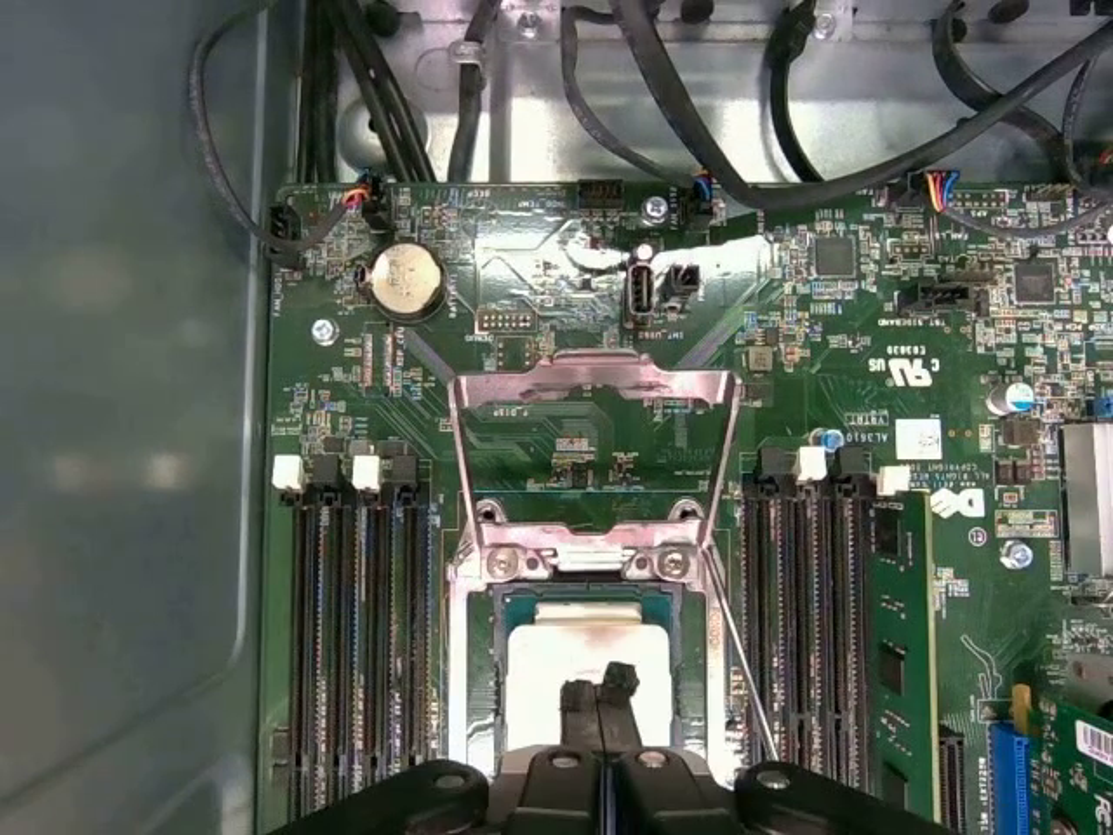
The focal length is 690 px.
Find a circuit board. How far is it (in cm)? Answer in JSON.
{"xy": [901, 581], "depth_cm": 17.0}
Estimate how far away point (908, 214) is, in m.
0.200
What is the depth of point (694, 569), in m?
0.188
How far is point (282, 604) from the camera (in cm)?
18.9
